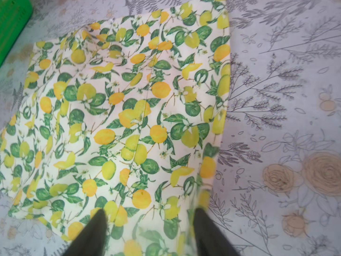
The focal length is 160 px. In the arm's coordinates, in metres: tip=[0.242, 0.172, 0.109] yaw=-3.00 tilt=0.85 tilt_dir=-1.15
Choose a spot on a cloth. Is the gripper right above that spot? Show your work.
Cloth: pixel (123, 113)
Where the gripper would land: (174, 206)
Offset right in the picture ≈ -0.059 m
Offset up in the picture ≈ 0.101 m
Picture right, in the arm's axes = (cos(yaw), sin(yaw)) = (cos(-3.00), sin(-3.00)) = (-0.990, -0.141)
Picture up, in the arm's axes = (-sin(yaw), cos(yaw)) = (0.141, -0.990)
Move = offset right × picture right + offset up × picture up = -0.059 × (-0.990, -0.141) + 0.101 × (0.141, -0.990) = (0.073, -0.092) m
Goal = tip + move = (0.242, 0.172) + (0.073, -0.092) = (0.315, 0.080) m
Distance to move = √(0.073² + (-0.092)²) = 0.117 m
Lined up (within 0.02 m)? 0.117 ≥ 0.02, so no
